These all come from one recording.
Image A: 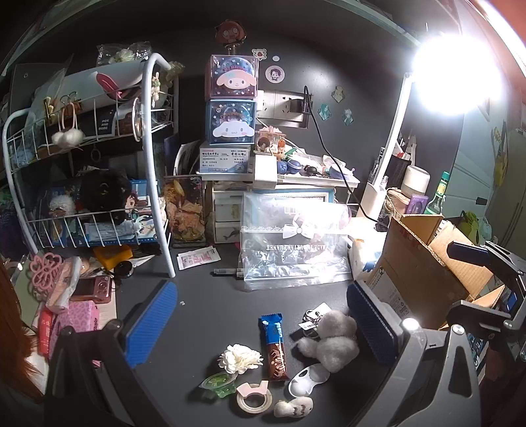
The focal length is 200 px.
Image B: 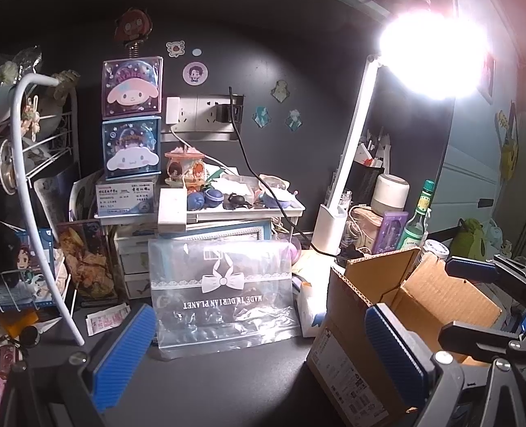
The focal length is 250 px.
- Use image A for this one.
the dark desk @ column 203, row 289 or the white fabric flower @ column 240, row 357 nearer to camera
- Should be the white fabric flower.
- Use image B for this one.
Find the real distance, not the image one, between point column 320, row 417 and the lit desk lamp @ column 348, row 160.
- Approximately 42.9 cm.
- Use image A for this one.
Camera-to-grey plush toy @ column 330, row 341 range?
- 21.3 cm or so.
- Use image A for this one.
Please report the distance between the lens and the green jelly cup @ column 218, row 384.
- I'd estimate 17.0 cm.
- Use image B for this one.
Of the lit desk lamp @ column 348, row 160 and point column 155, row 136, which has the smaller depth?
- Point column 155, row 136 is in front.
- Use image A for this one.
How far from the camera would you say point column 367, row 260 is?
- Roughly 34.0 cm.
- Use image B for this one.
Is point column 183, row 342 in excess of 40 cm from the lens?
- No
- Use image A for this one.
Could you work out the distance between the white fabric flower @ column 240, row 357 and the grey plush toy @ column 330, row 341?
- They're about 11.5 cm apart.
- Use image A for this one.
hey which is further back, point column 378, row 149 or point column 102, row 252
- Point column 378, row 149 is more distant.
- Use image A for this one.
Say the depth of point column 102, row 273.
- 28.4 cm.
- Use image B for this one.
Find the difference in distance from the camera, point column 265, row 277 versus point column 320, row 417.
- 15.8 cm farther.
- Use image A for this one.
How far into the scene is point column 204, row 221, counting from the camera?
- Approximately 39.8 cm.
